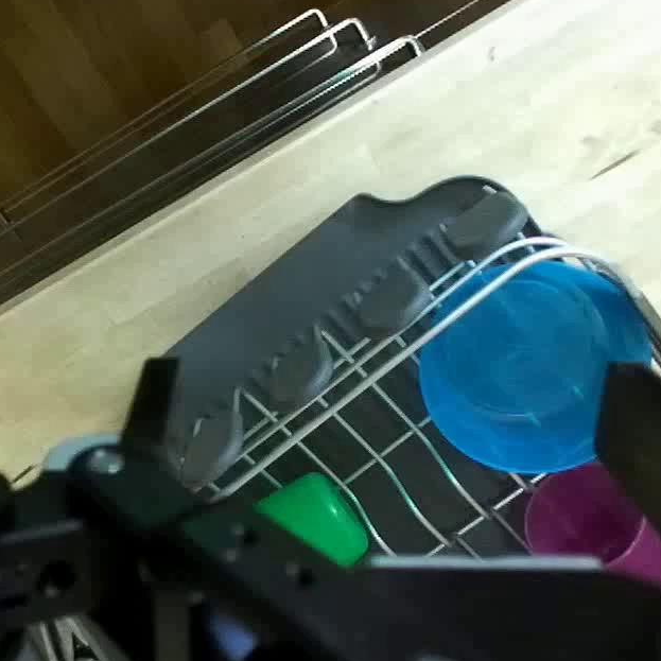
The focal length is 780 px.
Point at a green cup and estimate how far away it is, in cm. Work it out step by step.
Position in the image: (314, 516)
Opposite edges: (282, 487), (368, 547)
Apparent span = √((368 − 282)² + (547 − 487)²) = 105 px
Actual span ≈ 6.2 cm
Depth = focal length × actual span / apparent span = 780 × 6.2 / 105 = 46.1 cm
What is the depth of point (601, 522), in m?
0.533
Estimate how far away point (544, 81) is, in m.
0.465
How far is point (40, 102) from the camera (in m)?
1.337
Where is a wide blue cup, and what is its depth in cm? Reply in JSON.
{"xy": [516, 360], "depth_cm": 47.2}
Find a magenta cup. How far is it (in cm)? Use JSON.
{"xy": [591, 519], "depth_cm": 53.3}
